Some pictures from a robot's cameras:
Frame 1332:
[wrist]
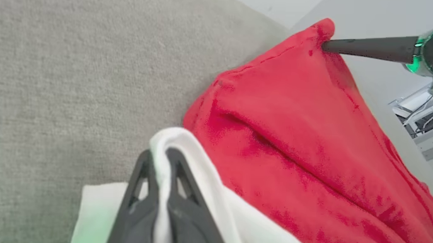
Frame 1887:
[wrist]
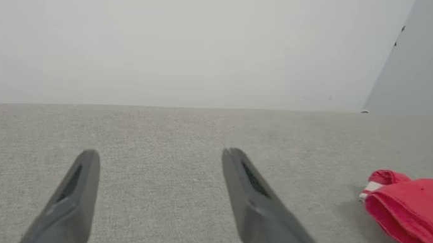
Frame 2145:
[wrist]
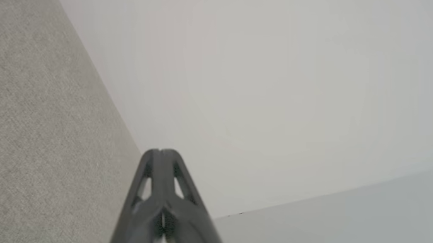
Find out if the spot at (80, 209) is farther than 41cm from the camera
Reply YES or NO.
NO
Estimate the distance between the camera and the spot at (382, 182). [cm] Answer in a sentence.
Along the camera's viewing axis, the spot at (382, 182) is 83.4cm out.
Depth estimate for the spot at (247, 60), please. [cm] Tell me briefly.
From the lens, the spot at (247, 60) is about 63.1cm away.
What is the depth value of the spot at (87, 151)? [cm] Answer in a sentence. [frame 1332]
The camera sees the spot at (87, 151) at a depth of 13.5cm.
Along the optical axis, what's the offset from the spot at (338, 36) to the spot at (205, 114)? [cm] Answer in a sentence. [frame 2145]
Measured from the camera, the spot at (205, 114) sits behind the spot at (338, 36) by 11.9cm.
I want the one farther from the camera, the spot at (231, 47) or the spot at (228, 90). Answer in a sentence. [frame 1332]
Comparing how far the spot at (231, 47) and the spot at (228, 90) are from the camera, the farther is the spot at (231, 47).
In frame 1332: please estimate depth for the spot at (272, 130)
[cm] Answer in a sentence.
Looking through the camera, the spot at (272, 130) is about 22.0cm away.
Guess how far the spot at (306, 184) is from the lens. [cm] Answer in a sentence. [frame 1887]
The camera's distance to the spot at (306, 184) comes out to 33.3cm.
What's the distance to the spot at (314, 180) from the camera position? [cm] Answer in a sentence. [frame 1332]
The distance between the lens and the spot at (314, 180) is 24.3cm.
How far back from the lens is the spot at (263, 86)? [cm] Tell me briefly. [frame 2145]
The spot at (263, 86) is at a depth of 66.6cm.
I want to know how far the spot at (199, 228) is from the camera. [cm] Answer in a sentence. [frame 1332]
The camera sees the spot at (199, 228) at a depth of 7.2cm.
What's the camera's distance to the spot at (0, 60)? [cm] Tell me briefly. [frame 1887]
The spot at (0, 60) sits 48.1cm from the camera.
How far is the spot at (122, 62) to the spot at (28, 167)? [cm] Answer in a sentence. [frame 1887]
Measured in 3D, the distance from the spot at (122, 62) to the spot at (28, 167) is 33.5cm.
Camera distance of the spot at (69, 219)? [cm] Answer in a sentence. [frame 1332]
The image puts the spot at (69, 219) at a depth of 11.7cm.
